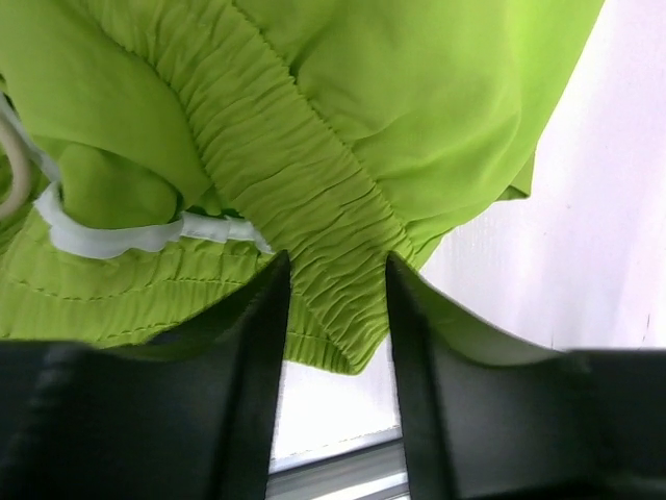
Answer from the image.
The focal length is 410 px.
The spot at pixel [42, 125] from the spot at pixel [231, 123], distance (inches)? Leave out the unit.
2.5
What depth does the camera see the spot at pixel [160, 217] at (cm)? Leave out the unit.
15.7
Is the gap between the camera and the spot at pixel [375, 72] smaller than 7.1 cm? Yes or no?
no
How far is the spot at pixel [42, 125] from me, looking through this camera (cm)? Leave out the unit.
13.7
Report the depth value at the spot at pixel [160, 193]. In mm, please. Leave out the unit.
155
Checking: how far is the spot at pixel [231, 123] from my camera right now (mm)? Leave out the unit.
146
